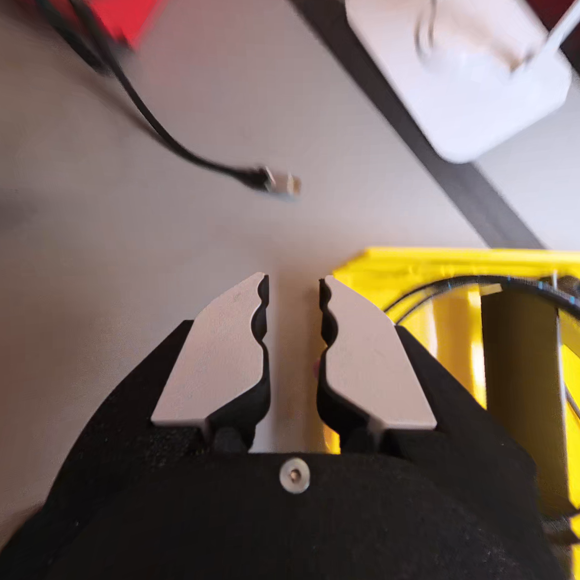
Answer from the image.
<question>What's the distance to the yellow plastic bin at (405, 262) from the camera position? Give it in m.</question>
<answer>0.172 m</answer>
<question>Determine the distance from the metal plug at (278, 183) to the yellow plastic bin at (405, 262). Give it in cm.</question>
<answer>16.8 cm</answer>
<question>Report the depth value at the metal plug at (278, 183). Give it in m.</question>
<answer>0.279 m</answer>
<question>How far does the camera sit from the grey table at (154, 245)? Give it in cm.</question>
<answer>27.6 cm</answer>
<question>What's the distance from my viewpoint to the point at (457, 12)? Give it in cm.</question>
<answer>27.7 cm</answer>
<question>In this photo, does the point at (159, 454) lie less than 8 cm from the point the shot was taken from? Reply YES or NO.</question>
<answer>YES</answer>
